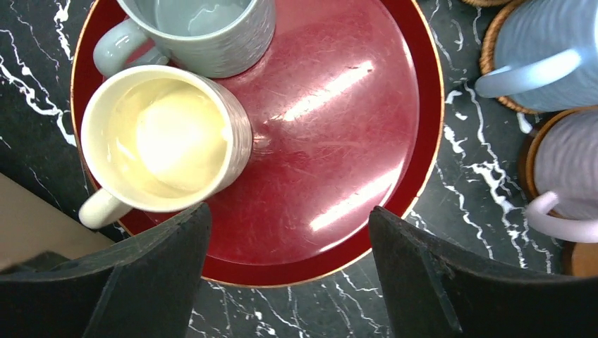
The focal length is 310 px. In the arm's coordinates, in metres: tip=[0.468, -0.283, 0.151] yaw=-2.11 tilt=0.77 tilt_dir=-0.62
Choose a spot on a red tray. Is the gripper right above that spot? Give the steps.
Red tray: pixel (345, 117)
Going straight down, the gripper lands at: (280, 175)
Error right in the picture ≈ 0.059 m
Error up in the picture ≈ 0.052 m
Picture right, in the arm's axes = (cos(yaw), sin(yaw)) = (cos(-2.11), sin(-2.11)) = (-0.513, -0.858)
Picture up, in the arm's axes = (-sin(yaw), cos(yaw)) = (0.858, -0.513)
Move = error right × picture right + error up × picture up = 0.059 × (-0.513, -0.858) + 0.052 × (0.858, -0.513) = (0.014, -0.077) m
New position = tip + move = (0.468, -0.283) + (0.014, -0.077) = (0.482, -0.360) m
Length of the move = √(0.014² + (-0.077)²) = 0.078 m
Lined up (within 0.02 m)? 0.078 ≥ 0.02, so no
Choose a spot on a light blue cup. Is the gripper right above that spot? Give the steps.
Light blue cup: pixel (210, 34)
Going straight down, the gripper lands at: (280, 175)
Error right in the picture ≈ -0.043 m
Error up in the picture ≈ 0.095 m
Picture right, in the arm's axes = (cos(yaw), sin(yaw)) = (cos(-2.11), sin(-2.11)) = (-0.513, -0.858)
Picture up, in the arm's axes = (-sin(yaw), cos(yaw)) = (0.858, -0.513)
Move = error right × picture right + error up × picture up = -0.043 × (-0.513, -0.858) + 0.095 × (0.858, -0.513) = (0.104, -0.012) m
New position = tip + move = (0.468, -0.283) + (0.104, -0.012) = (0.572, -0.295) m
Length of the move = √(0.104² + (-0.012)²) = 0.105 m
Lined up (within 0.02 m)? 0.105 ≥ 0.02, so no
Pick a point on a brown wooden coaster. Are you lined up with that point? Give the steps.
Brown wooden coaster: pixel (486, 60)
Going straight down, the gripper lands at: (280, 175)
Error right in the picture ≈ 0.187 m
Error up in the picture ≈ 0.105 m
Picture right, in the arm's axes = (cos(yaw), sin(yaw)) = (cos(-2.11), sin(-2.11)) = (-0.513, -0.858)
Picture up, in the arm's axes = (-sin(yaw), cos(yaw)) = (0.858, -0.513)
Move = error right × picture right + error up × picture up = 0.187 × (-0.513, -0.858) + 0.105 × (0.858, -0.513) = (-0.006, -0.214) m
New position = tip + move = (0.468, -0.283) + (-0.006, -0.214) = (0.462, -0.497) m
Length of the move = √((-0.006)² + (-0.214)²) = 0.214 m
Lined up (within 0.02 m)? 0.214 ≥ 0.02, so no
